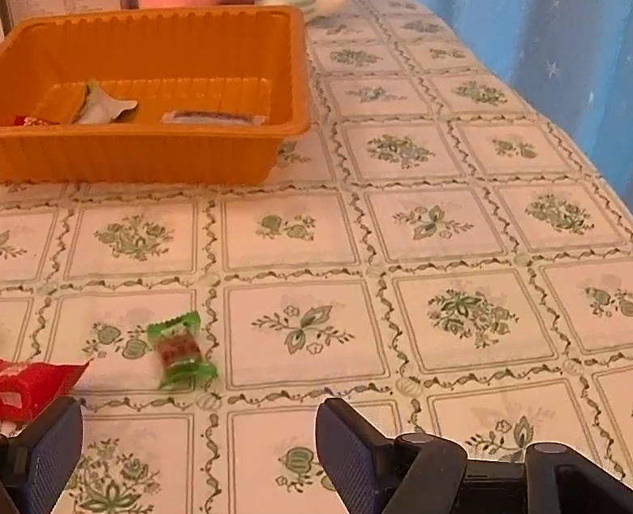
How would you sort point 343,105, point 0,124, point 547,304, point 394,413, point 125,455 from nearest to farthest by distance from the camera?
point 125,455 < point 394,413 < point 547,304 < point 0,124 < point 343,105

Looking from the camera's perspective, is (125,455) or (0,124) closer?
(125,455)

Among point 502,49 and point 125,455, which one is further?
point 502,49

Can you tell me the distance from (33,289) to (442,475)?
12.97 inches

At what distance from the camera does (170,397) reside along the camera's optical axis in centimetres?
29.8

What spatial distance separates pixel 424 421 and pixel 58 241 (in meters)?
0.263

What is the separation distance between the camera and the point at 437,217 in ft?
1.380

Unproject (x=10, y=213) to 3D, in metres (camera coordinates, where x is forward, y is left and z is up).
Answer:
(0.405, 0.222, 0.033)

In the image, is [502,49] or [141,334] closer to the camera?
[141,334]

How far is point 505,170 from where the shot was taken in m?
0.469

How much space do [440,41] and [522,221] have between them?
316 mm

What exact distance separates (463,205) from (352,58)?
24.9 centimetres

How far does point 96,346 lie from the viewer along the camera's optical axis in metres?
0.319

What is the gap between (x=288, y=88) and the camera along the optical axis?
0.444 meters

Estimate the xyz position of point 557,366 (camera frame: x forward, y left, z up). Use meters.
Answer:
(0.324, -0.140, -0.060)

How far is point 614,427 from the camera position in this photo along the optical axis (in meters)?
0.293

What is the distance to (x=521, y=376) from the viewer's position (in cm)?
31.9

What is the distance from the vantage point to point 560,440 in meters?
0.288

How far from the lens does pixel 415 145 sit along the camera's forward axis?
489mm

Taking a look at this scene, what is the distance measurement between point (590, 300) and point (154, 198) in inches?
12.08

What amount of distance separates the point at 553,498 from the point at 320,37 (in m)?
0.639

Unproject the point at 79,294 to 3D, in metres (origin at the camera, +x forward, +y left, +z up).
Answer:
(0.349, 0.143, -0.023)

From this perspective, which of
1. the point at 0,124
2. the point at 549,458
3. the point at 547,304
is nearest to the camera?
the point at 549,458
